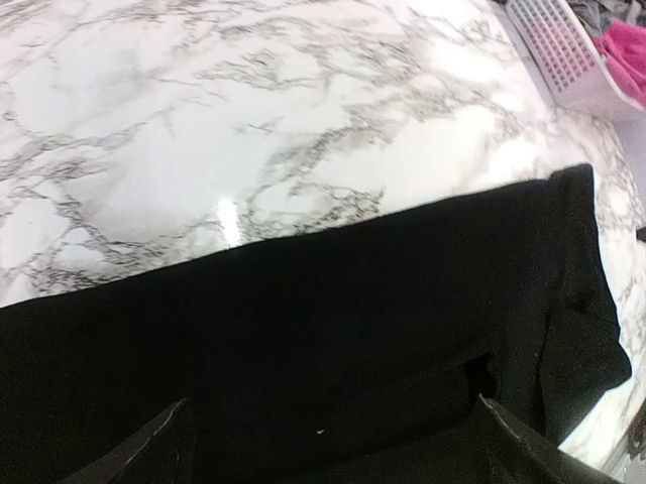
Question: Measured only along the gripper's pointing direction, how far away from the fingertips is the black cloth near x=324, y=348?
Answer: about 3.8 inches

